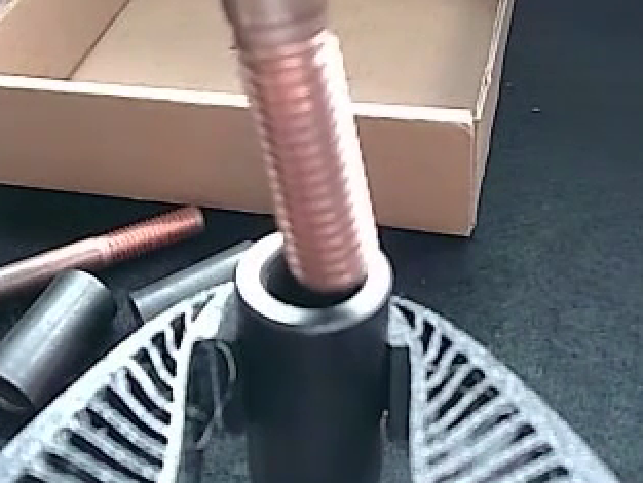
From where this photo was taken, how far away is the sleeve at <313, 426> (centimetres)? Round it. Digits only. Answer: 12
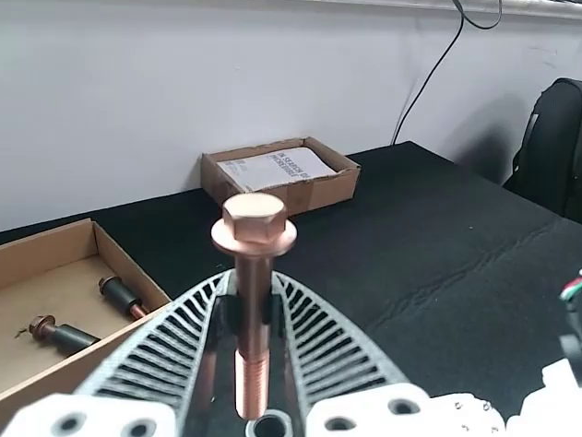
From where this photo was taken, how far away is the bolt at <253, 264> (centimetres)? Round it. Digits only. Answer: 12
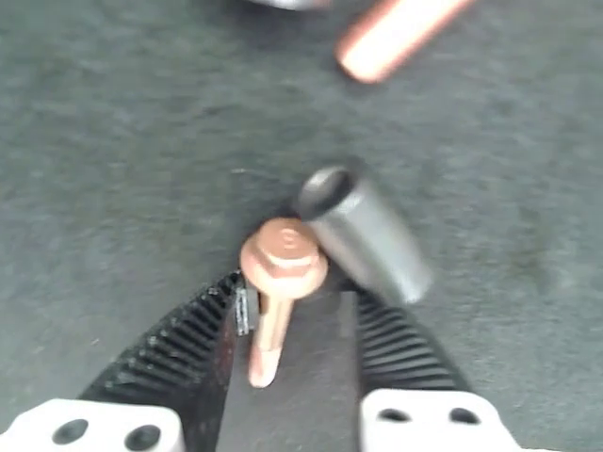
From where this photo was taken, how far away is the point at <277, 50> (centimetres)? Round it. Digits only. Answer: 9
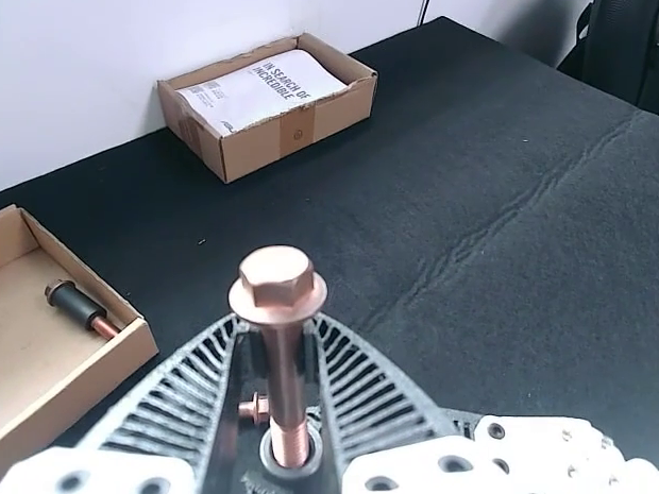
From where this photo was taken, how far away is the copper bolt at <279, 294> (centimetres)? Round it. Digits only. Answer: 11
